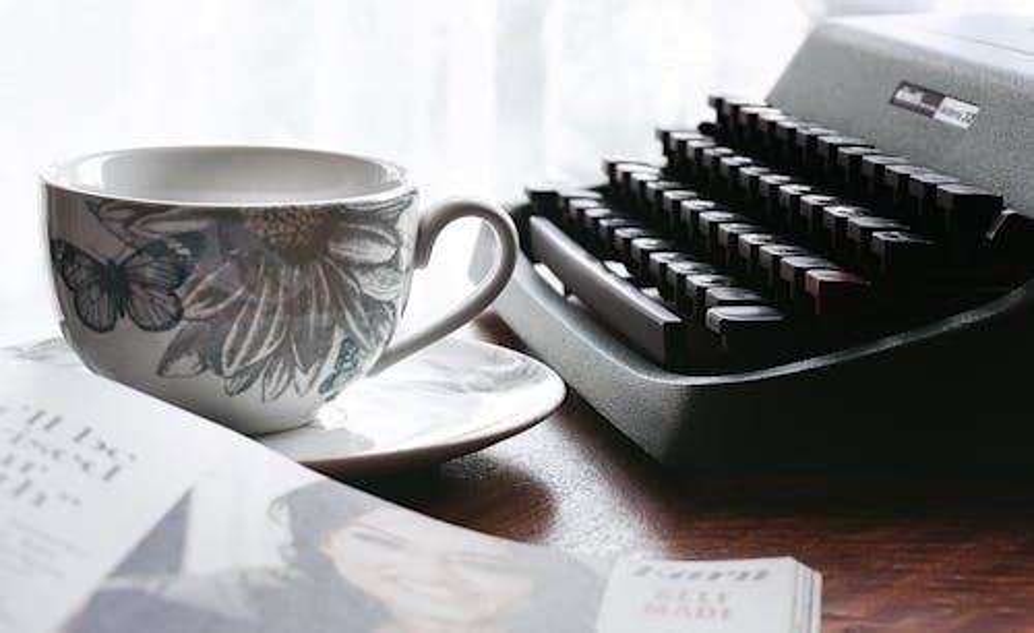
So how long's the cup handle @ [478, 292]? 61mm.
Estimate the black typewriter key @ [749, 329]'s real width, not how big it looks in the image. 14mm.
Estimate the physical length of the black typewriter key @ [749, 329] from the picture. 23mm.
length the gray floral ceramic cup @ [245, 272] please 121mm.
